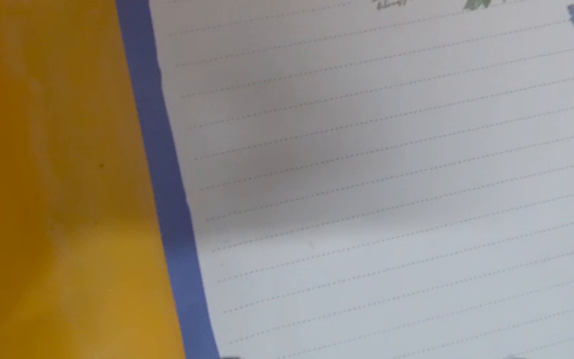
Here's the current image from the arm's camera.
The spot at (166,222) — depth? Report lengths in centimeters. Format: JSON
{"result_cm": 15.7}
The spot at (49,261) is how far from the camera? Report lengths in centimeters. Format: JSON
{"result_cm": 16.1}
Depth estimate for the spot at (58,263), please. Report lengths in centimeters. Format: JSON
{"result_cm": 16.1}
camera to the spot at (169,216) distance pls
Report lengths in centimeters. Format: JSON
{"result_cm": 15.7}
